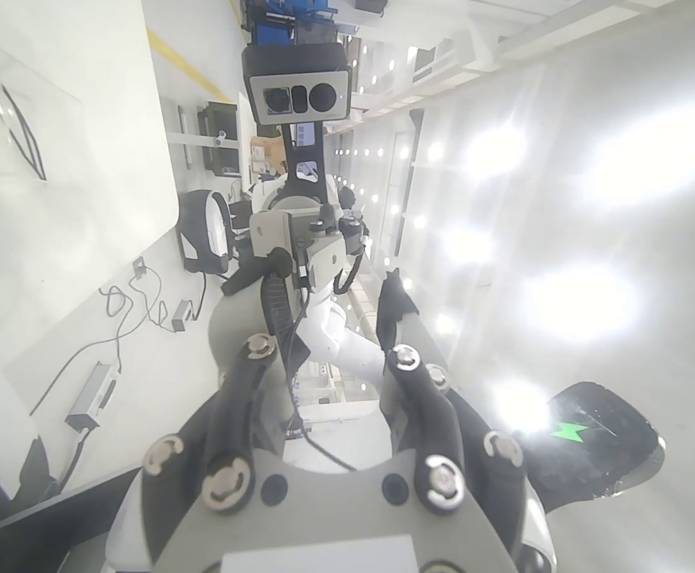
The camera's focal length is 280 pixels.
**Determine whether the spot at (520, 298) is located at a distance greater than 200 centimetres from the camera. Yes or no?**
Yes.

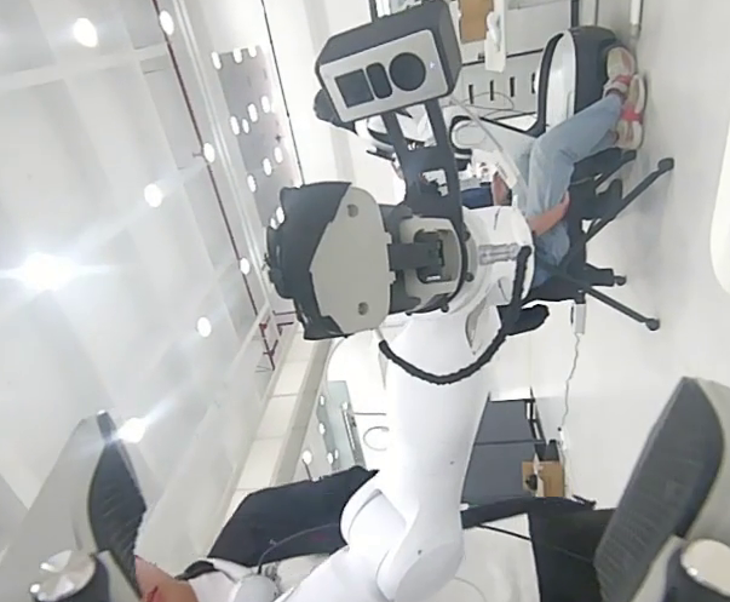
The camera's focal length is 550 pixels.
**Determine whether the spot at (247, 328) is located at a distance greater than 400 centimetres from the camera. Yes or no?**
Yes.

